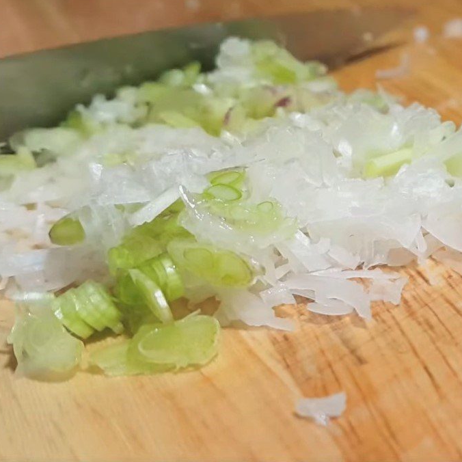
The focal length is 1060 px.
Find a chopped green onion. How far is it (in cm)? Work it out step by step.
Position in the image: (176, 342)
Endpoints: (128, 351), (219, 335)
Span in the image = √((219 - 128)² + (351 - 335)²) = 92 px
Physical span ≈ 1.4 cm
Distance = focal length × physical span / span in the image = 1060 × 1.4 / 92 = 16.1 cm
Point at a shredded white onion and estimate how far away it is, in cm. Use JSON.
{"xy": [322, 408], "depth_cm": 15.5}
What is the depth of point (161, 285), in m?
0.171
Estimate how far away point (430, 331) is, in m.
0.168
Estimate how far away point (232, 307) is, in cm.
17.3
